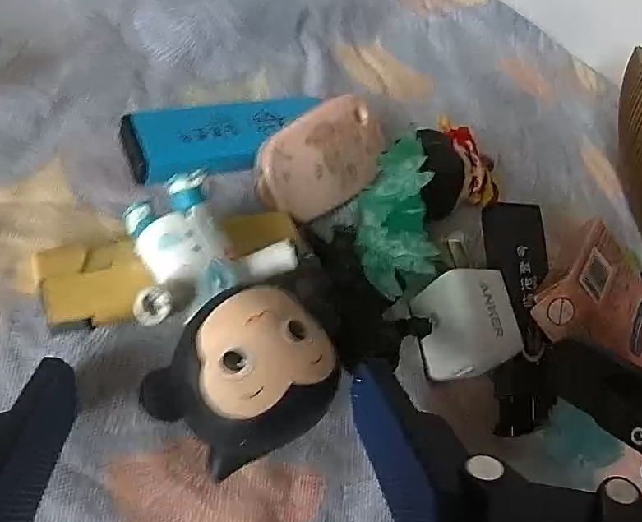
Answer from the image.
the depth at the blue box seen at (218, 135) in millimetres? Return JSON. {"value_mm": 159}
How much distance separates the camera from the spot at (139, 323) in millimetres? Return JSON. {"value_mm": 128}
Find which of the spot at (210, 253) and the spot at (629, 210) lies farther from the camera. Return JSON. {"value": "spot at (629, 210)"}
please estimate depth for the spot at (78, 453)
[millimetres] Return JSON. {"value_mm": 105}
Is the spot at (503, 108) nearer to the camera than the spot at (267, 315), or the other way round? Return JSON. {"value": "spot at (267, 315)"}
